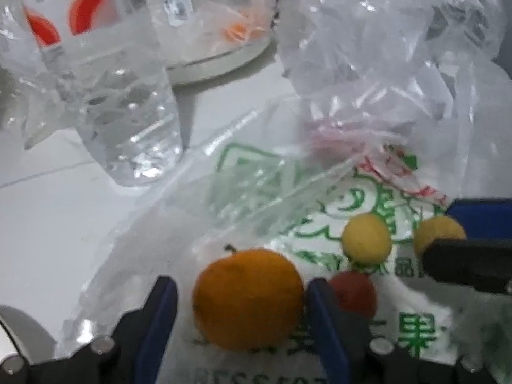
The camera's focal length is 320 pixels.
Q: Give me the width of the orange at (248,298), please. Report lengths in cm.
A: about 4.1 cm
Q: Could you figure out which of the plastic bag at (208,2) and the orange at (248,298) is farther away?
A: the plastic bag
